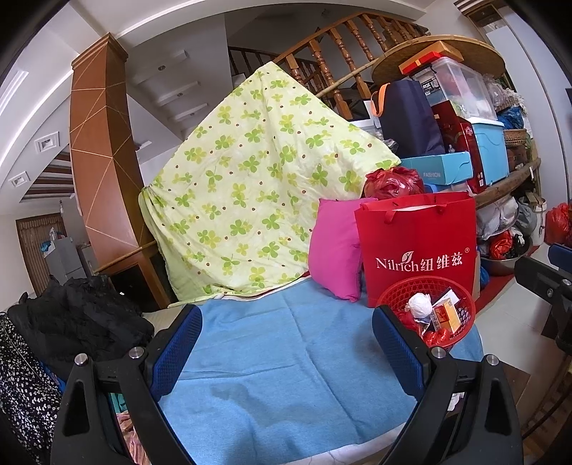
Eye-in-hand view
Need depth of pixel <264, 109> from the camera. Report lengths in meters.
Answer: Approximately 1.17 meters.
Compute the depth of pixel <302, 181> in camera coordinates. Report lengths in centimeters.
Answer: Approximately 106 centimeters.
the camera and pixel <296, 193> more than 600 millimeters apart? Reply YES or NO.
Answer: YES.
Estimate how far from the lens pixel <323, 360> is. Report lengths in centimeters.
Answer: Approximately 53 centimeters.
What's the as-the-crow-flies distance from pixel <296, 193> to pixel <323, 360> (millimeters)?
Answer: Approximately 828 millimeters.
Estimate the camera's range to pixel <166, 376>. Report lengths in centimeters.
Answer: Approximately 7 centimeters.
